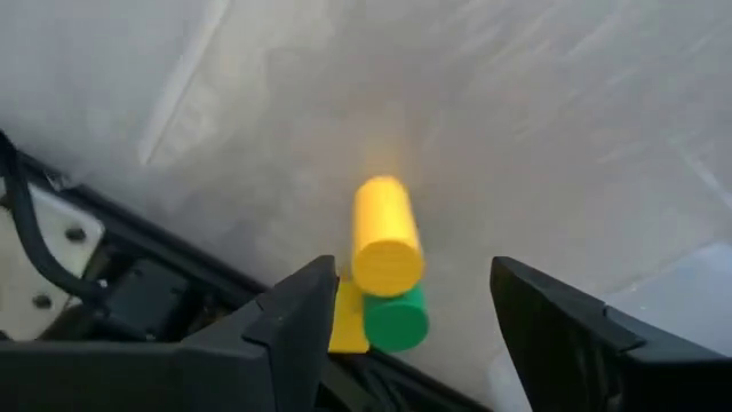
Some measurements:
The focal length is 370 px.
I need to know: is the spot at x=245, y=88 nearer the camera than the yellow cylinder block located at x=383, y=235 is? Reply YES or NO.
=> NO
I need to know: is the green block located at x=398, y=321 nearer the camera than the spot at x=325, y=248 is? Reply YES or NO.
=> YES
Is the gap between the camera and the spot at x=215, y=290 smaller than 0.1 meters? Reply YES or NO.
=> NO
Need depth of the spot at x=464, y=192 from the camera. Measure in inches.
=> 8.2 inches
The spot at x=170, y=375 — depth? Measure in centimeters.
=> 3.6 centimeters
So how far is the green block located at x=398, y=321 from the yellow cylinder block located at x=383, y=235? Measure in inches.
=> 1.8 inches
